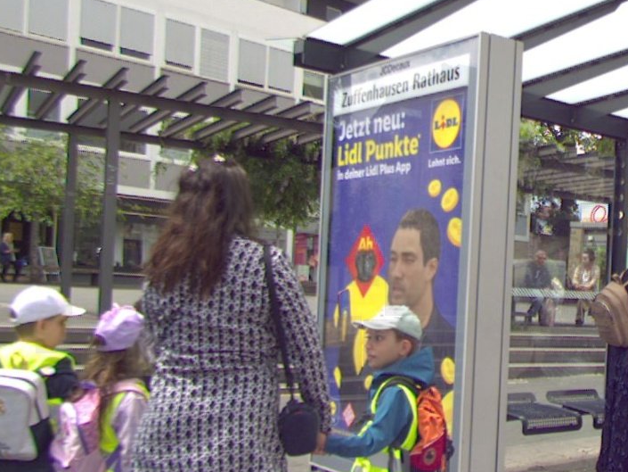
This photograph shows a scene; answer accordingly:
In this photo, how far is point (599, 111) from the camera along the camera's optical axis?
223 inches

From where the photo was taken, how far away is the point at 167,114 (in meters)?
12.3

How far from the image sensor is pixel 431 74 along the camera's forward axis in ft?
13.4

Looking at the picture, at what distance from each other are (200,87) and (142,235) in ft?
82.7

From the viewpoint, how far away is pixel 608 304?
4836 mm

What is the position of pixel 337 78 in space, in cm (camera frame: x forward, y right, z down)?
(480, 14, -80)

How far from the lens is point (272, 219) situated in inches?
115

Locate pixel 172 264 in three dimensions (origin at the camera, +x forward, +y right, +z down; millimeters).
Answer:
(2797, -405, 86)

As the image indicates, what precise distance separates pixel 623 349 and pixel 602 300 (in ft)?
1.02

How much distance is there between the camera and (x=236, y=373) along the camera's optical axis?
9.14 ft

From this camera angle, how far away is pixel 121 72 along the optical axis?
10.4 meters

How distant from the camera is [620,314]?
4772mm

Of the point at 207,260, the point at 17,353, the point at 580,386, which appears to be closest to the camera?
the point at 207,260

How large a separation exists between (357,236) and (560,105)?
78.5 inches

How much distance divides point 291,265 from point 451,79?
5.25 feet

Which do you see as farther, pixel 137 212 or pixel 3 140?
pixel 137 212

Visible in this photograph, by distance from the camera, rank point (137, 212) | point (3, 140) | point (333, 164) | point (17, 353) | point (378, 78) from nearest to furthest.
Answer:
1. point (17, 353)
2. point (378, 78)
3. point (333, 164)
4. point (3, 140)
5. point (137, 212)

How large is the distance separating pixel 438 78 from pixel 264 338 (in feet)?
5.75

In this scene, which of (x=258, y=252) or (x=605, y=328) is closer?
(x=258, y=252)

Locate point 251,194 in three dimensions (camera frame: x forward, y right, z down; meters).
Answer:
(2.85, -0.18, -0.12)

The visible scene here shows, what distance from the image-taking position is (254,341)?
9.18 feet

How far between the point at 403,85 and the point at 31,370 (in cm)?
204

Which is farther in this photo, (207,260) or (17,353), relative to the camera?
(17,353)
